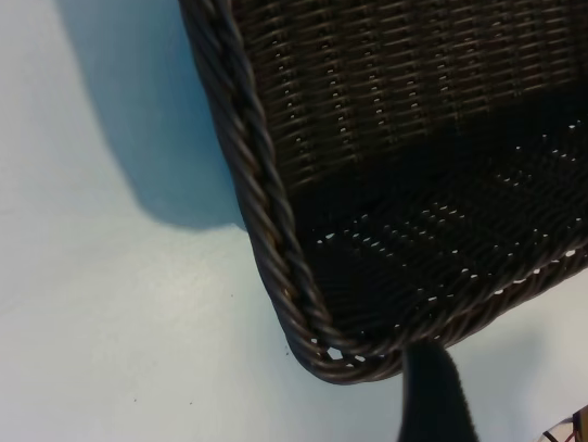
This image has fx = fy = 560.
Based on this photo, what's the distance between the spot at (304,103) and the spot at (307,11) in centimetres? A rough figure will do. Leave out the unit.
4

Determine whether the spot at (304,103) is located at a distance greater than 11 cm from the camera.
yes

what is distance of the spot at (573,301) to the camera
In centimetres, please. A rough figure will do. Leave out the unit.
38

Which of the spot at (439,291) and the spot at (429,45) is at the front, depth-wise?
spot at (439,291)

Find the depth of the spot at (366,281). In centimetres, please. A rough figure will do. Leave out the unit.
22

